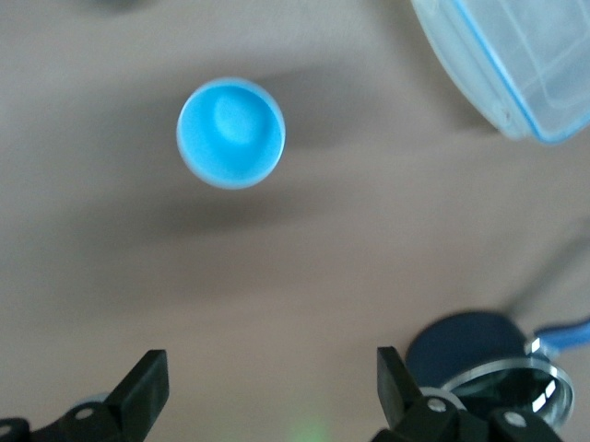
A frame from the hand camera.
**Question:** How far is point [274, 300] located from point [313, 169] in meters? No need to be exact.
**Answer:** about 0.17 m

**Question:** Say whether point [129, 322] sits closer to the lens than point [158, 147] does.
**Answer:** no

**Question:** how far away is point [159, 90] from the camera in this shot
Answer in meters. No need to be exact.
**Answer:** about 0.32 m

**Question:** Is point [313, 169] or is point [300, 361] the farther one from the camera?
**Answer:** point [300, 361]

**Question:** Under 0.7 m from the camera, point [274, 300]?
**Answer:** yes

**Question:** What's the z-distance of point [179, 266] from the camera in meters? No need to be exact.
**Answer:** about 0.40 m

